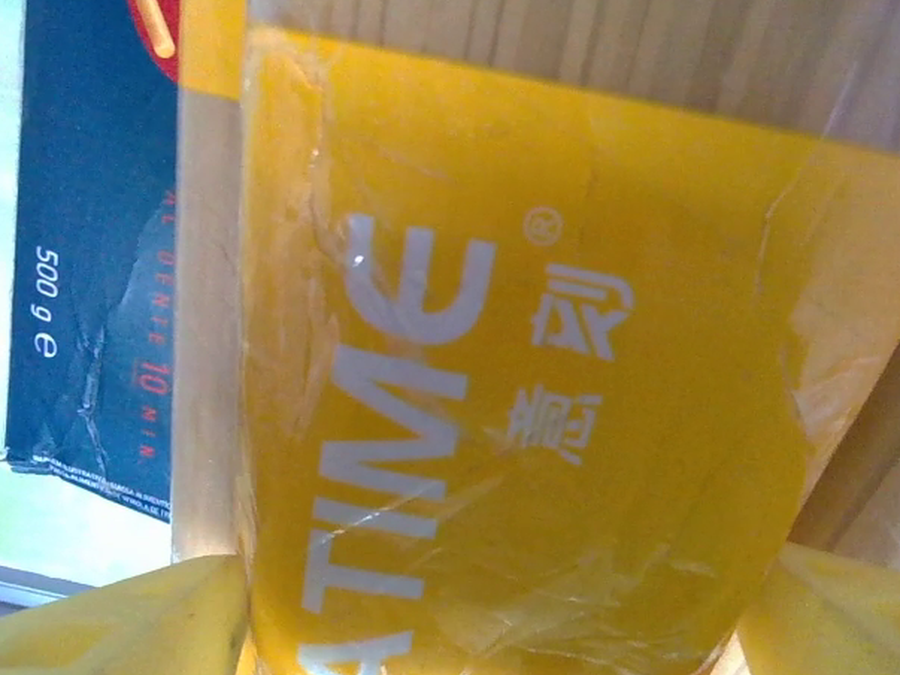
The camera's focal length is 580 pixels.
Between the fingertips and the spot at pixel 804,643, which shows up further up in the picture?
the fingertips
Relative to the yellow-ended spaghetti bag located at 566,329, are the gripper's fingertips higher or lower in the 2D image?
lower
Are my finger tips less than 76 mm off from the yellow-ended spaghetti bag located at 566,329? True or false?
true
